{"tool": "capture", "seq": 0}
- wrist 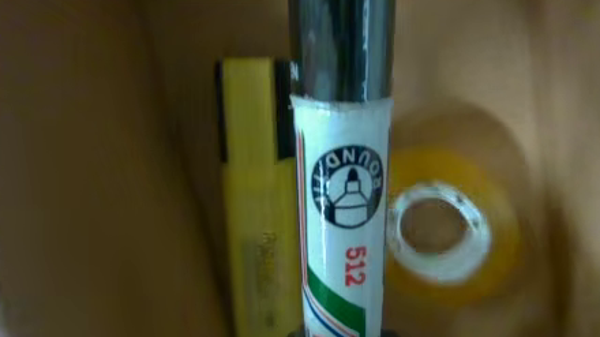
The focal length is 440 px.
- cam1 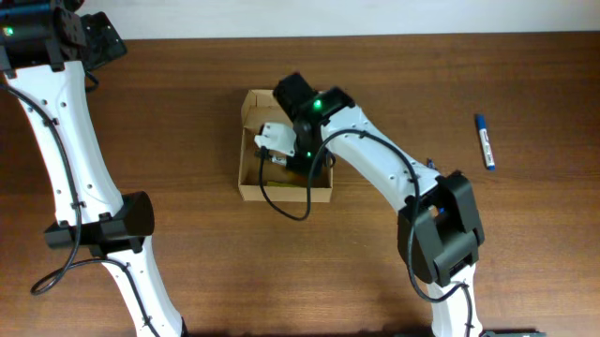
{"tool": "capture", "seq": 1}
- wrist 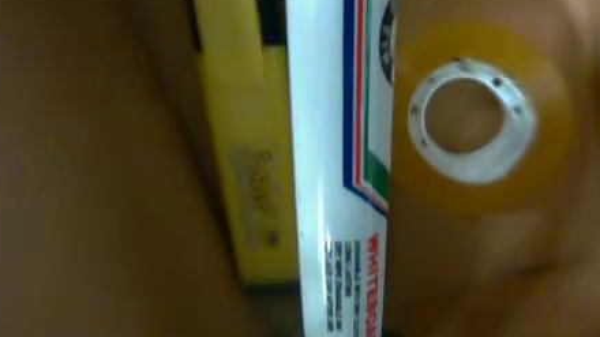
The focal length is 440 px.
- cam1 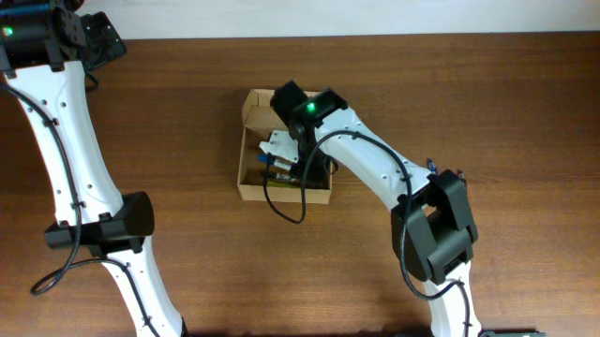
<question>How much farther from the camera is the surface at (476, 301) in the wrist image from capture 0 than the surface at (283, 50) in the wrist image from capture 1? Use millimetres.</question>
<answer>47 millimetres</answer>
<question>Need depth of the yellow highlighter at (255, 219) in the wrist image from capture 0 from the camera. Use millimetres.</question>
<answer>161 millimetres</answer>
